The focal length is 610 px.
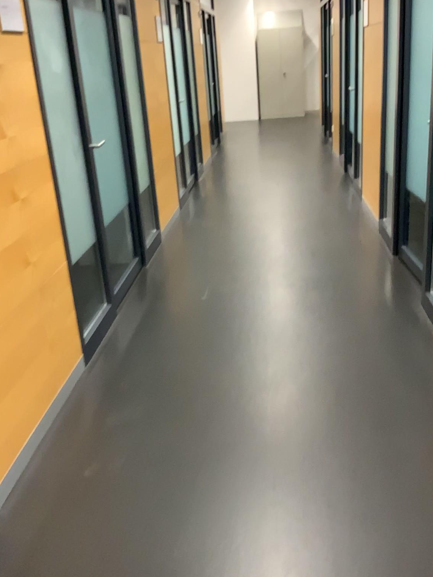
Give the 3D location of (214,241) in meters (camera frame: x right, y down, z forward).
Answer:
(-0.01, -0.38, 4.93)

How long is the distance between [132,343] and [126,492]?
4.02 feet

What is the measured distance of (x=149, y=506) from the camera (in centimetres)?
210

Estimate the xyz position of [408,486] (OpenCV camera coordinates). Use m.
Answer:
(0.66, 0.67, 2.09)

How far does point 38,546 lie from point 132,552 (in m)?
0.31

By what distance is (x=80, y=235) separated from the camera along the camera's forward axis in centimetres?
315

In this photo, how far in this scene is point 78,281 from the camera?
306 cm

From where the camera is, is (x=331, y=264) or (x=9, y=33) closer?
(x=9, y=33)

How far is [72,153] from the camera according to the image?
10.3 ft

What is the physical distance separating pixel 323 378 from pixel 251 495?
2.79ft

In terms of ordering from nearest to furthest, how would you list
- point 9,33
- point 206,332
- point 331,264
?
point 9,33 < point 206,332 < point 331,264

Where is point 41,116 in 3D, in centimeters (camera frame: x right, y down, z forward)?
(-76, -75, 263)

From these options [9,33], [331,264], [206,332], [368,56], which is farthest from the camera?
[368,56]

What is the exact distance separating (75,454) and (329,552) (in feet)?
3.49

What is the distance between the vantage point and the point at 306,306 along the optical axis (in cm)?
360

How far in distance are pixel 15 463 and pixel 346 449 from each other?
1253mm

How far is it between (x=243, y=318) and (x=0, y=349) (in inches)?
63.6

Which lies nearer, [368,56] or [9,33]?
[9,33]

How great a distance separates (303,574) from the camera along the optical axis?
178 cm

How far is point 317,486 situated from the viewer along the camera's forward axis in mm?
2126

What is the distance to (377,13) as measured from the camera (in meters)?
4.56

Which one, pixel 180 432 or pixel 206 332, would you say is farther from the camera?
pixel 206 332

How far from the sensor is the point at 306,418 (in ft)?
8.29
